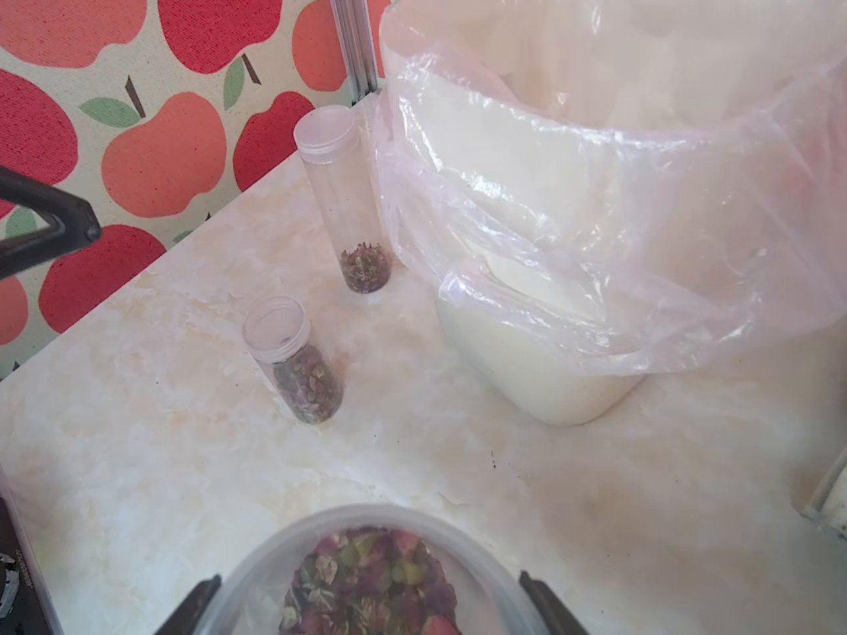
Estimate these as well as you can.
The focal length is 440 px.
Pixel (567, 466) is 0 cm above the table.
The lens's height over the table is 37 cm.
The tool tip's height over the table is 27 cm.
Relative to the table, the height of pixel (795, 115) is 26 cm.
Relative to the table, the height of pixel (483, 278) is 18 cm.
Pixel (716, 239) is 23 cm above the table.
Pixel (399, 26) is 26 cm above the table.
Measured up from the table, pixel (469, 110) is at 26 cm.
